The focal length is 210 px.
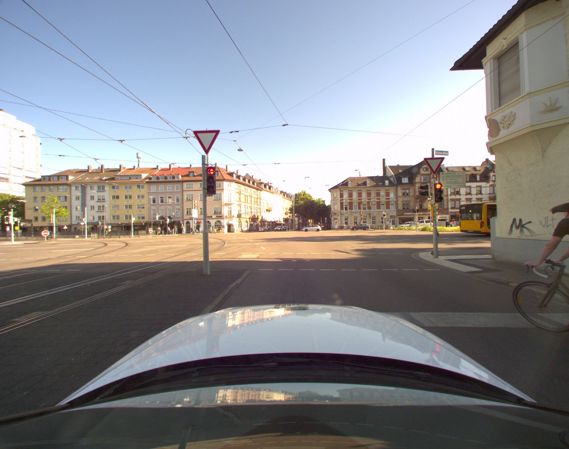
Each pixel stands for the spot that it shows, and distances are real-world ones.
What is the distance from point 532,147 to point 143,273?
481 inches

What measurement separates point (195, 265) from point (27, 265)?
23.9 feet

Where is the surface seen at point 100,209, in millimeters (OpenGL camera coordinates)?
(-51756, 3696, -58551)

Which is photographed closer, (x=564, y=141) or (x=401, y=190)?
(x=564, y=141)

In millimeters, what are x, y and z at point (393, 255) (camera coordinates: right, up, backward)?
(4939, -1484, -9967)

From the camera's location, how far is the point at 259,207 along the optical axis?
75.0 metres

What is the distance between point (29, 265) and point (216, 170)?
880cm

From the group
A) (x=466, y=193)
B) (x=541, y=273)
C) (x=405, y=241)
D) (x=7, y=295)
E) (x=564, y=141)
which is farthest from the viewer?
(x=466, y=193)

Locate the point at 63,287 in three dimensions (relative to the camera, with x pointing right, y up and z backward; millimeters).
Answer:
(-5496, -1556, -5201)

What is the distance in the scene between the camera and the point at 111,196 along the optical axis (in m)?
58.8

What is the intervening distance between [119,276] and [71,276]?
4.78 feet

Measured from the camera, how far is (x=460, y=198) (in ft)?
187

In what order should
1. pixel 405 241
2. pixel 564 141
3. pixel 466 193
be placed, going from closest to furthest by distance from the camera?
1. pixel 564 141
2. pixel 405 241
3. pixel 466 193

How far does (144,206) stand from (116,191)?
28.7 feet

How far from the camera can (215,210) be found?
58632 mm

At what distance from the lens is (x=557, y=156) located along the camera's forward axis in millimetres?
5762

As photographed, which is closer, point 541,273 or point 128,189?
point 541,273

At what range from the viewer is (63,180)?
5949cm

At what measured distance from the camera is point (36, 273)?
683 cm

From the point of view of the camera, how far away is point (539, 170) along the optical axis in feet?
20.2

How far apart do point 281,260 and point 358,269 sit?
9.93 ft

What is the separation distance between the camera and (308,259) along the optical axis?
8940 millimetres

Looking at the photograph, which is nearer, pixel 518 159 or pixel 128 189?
pixel 518 159
